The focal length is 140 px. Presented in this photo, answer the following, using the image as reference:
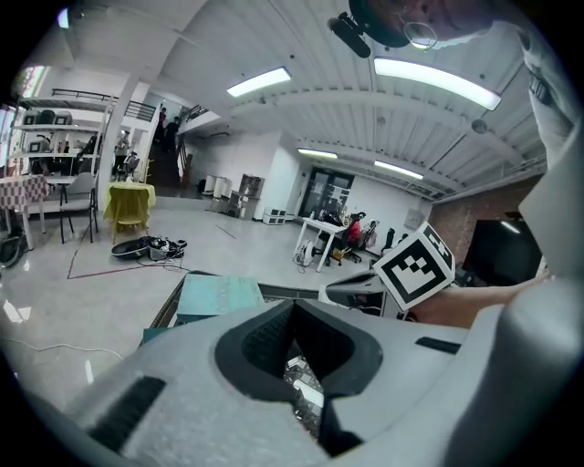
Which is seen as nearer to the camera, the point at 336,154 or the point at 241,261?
the point at 241,261

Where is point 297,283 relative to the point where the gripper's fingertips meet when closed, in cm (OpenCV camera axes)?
(5.4, 62.4, 164.9)

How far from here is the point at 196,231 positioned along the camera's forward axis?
217.7 centimetres

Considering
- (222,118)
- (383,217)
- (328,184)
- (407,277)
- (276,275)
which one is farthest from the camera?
(328,184)

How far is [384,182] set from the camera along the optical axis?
424.3 cm

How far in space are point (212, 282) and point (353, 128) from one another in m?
3.496

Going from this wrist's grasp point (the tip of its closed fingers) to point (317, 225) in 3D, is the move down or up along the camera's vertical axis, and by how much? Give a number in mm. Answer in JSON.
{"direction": "up", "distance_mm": 157}

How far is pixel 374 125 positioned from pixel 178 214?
4490mm

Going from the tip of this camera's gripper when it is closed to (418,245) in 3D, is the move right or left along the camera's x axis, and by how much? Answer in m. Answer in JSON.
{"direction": "right", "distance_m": 0.118}

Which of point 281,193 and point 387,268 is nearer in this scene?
point 387,268

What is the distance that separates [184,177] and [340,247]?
5963 millimetres

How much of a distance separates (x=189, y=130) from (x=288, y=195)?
529.9 cm

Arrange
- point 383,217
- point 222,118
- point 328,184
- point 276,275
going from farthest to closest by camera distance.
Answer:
1. point 328,184
2. point 383,217
3. point 222,118
4. point 276,275

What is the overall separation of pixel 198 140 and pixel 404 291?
887.9cm

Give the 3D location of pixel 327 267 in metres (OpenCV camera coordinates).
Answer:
(0.661, 0.677, 2.528)

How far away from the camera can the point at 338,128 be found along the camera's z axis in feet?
8.581

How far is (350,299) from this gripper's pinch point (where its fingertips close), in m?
0.126

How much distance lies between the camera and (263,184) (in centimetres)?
392.9

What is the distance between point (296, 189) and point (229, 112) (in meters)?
3.427

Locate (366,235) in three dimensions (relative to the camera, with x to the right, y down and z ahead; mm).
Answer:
(1864, 91, 3226)

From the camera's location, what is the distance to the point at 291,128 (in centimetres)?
325.7

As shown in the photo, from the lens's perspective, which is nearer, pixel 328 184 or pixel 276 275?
pixel 276 275

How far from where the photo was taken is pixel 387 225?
4338 mm

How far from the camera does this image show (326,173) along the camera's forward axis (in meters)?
5.148

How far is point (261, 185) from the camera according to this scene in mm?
3915

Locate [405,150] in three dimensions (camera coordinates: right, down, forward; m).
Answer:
(2.514, -1.829, 2.275)

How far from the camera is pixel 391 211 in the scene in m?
4.233
